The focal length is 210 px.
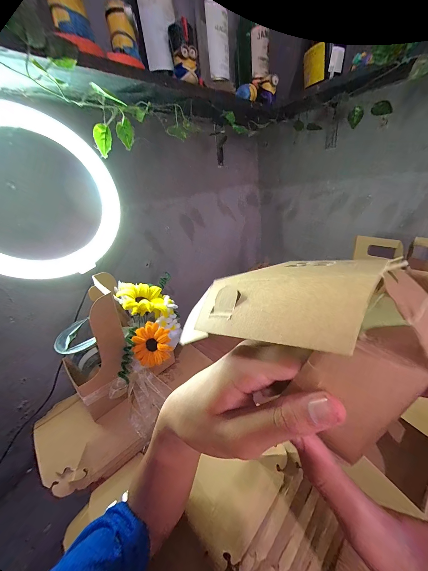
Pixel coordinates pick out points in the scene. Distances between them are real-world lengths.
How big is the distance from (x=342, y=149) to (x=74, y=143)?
818 millimetres

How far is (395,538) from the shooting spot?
0.094 metres

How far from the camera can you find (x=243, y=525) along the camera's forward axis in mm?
257

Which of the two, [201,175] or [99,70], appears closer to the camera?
[99,70]

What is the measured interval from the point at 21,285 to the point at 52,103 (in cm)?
30.5

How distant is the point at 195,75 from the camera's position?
0.406m

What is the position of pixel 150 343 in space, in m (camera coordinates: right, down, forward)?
(-0.115, 0.104, 0.387)

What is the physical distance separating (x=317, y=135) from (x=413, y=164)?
26.1 cm

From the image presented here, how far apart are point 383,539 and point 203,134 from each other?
71.7 cm

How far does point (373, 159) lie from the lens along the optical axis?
0.588m

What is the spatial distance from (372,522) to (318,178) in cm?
79.2

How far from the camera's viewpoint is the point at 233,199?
76.3 centimetres

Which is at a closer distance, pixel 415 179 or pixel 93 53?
pixel 93 53

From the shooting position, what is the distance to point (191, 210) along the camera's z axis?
23.96 inches

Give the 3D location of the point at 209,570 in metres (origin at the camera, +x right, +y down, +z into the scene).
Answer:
(-0.005, 0.321, 0.242)

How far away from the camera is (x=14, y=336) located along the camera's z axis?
41.4 centimetres

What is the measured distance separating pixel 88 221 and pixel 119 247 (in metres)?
0.177

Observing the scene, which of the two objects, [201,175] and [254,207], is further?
[254,207]

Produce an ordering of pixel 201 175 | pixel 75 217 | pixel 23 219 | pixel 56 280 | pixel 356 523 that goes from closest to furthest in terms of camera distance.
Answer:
pixel 356 523 → pixel 23 219 → pixel 56 280 → pixel 75 217 → pixel 201 175

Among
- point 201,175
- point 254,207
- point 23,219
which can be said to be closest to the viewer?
point 23,219

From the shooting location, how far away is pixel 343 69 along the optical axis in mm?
502

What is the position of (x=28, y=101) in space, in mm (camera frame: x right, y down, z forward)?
(-283, -280, 327)

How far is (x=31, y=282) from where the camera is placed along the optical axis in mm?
375
